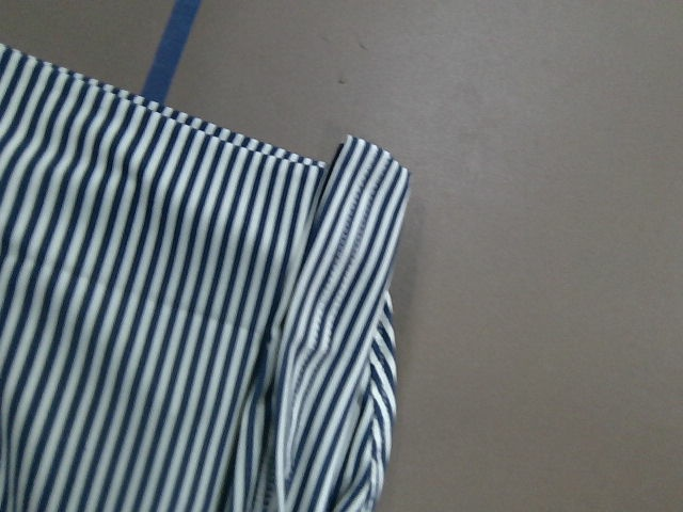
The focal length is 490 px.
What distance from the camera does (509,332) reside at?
0.227m

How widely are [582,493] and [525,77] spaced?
7.90 inches

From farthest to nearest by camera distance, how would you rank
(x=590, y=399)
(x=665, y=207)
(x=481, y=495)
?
(x=665, y=207) → (x=590, y=399) → (x=481, y=495)

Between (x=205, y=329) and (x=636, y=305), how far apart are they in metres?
0.208

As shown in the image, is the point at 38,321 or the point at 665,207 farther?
the point at 665,207

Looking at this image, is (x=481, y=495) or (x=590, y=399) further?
(x=590, y=399)

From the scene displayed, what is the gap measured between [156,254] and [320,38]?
12.0 centimetres

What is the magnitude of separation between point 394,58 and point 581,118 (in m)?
0.102

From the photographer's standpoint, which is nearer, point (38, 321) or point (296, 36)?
point (38, 321)

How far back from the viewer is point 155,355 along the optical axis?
0.180m

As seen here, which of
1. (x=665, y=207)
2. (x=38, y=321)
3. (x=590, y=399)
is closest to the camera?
(x=38, y=321)

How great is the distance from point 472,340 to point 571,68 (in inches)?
5.90

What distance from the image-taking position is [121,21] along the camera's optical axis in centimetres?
20.2

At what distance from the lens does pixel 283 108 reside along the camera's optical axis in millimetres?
215

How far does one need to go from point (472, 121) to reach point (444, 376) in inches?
4.73

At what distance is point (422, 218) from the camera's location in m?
0.223

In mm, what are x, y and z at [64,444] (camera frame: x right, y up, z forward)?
(-96, -66, 170)

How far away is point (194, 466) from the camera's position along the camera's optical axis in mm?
180

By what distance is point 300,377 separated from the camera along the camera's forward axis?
19.2 centimetres

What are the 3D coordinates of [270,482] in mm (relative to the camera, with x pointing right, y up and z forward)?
(-27, -86, 186)

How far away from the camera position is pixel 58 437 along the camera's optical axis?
17.0cm

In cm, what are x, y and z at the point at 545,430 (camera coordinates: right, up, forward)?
(9.3, -8.1, 22.6)

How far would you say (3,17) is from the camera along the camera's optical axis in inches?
7.58
